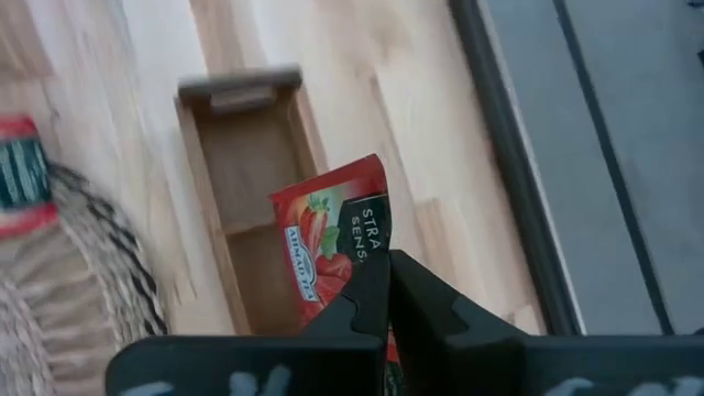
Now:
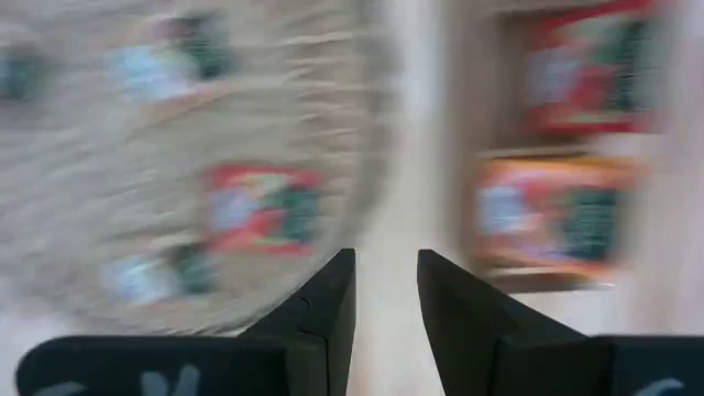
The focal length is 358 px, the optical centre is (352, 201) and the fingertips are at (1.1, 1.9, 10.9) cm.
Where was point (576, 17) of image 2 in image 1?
[305, 190]
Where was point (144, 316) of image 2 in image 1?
out of view
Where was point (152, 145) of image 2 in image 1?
out of view
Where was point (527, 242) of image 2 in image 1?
out of view
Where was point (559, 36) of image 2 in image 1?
[292, 215]
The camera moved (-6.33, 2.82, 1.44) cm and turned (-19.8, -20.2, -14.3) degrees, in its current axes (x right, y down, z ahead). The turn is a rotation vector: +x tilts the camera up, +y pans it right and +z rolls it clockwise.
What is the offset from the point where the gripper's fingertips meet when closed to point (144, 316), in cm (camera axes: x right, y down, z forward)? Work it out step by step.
Same point in image 1: out of view, so can't triangulate
Estimated depth ≈ 27.8 cm
Right of the camera ≈ -16.4 cm
Down from the camera ≈ 9.0 cm
Offset = (right, down, depth) − fingertips = (-16.4, 9.0, 27.8) − (1.1, 1.9, 10.9) = (-17.5, 7.1, 16.9) cm
Between the fingers? no
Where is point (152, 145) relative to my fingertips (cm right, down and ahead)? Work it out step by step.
Same point in image 1: out of view, so can't triangulate
Estimated depth ≈ 24.7 cm
Right of the camera ≈ -14.0 cm
Down from the camera ≈ -3.9 cm
Offset = (right, down, depth) − fingertips = (-14.0, -3.9, 24.7) − (1.1, 1.9, 10.9) = (-15.1, -5.8, 13.8) cm
Between the fingers? no
